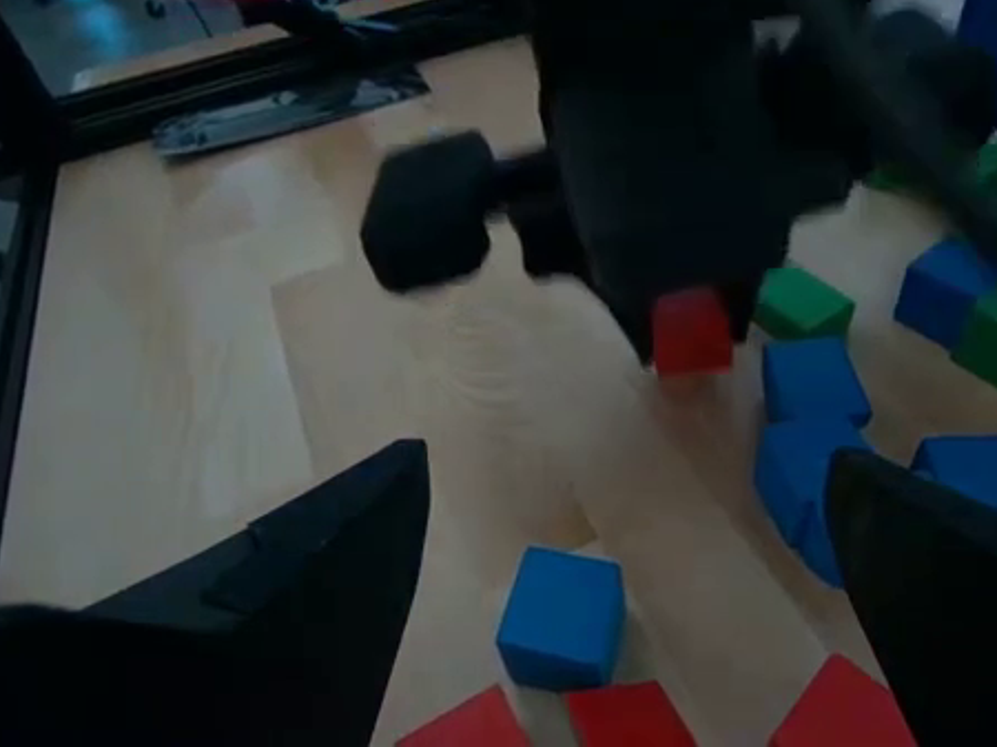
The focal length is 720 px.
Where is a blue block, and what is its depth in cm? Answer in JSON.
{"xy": [563, 615], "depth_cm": 19.9}
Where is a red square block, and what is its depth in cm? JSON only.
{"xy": [845, 712], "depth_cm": 17.3}
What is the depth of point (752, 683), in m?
0.208
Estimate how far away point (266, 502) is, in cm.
27.4
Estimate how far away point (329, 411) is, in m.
0.305
